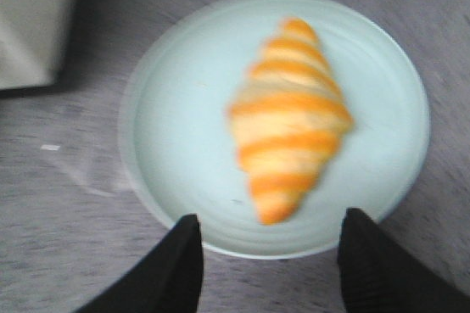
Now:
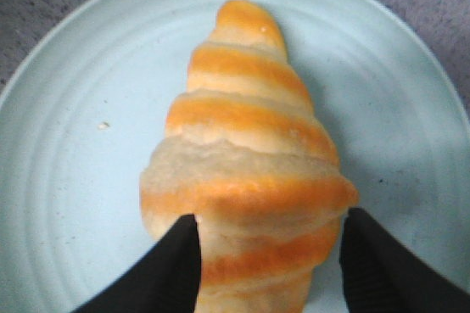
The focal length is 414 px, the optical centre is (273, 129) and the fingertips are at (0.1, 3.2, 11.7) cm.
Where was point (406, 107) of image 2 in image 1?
[388, 86]
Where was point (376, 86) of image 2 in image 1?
[371, 74]
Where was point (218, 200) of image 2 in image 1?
[279, 104]
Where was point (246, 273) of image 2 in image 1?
[288, 146]
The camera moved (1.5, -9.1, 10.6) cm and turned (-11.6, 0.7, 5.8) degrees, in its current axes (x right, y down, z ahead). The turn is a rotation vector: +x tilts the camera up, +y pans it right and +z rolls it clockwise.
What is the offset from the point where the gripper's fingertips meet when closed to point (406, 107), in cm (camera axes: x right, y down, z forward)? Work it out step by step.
Match in image 1: (388, 86)
Lens distortion: small
Corrected for the turn = (388, 86) rotated by (11.6, -0.7, -5.8) degrees = (378, -13)
Parallax in y = -13 - 107 = -120 px
Pixels from centre = -13 - 129 = -142 px
Depth = (focal length · move down - pixels from centre · move ahead) / parallax = (414 · (-9.1) - (-142) · 10.6) / (-120) = (-3767.4 - (-1505.2)) / (-120) = -2262.2 / (-120) = 18.9 cm
Right of the camera = (x - centre x) · depth / focal length = (406 - 273) · 18.9 / 414 = 6.1 cm
Down from the camera = (y - centre y) · depth / focal length = (107 - 129) · 18.9 / 414 = -1.0 cm
Offset = (right, down, depth) - fingertips = (6.1, -1.0, 18.9) - (0.1, 3.2, 11.7) = (6.0, -4.2, 7.2) cm
Between the fingers? no
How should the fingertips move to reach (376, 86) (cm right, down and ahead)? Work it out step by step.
Match in image 1: (371, 74)
Lens distortion: small
Corrected for the turn = (371, 74) rotated by (11.6, -0.7, -5.8) degrees = (360, -25)
Parallax in y = -25 - 86 = -111 px
Pixels from centre = -25 - 129 = -154 px
Depth = (focal length · move down - pixels from centre · move ahead) / parallax = (414 · (-9.1) - (-154) · 10.6) / (-111) = (-3767.4 - (-1632.4)) / (-111) = -2135 / (-111) = 19.2 cm
Right of the camera = (x - centre x) · depth / focal length = (376 - 273) · 19.2 / 414 = 4.8 cm
Down from the camera = (y - centre y) · depth / focal length = (86 - 129) · 19.2 / 414 = -2.0 cm
Offset = (right, down, depth) - fingertips = (4.8, -2.0, 19.2) - (0.1, 3.2, 11.7) = (4.7, -5.2, 7.5) cm
Between the fingers? no
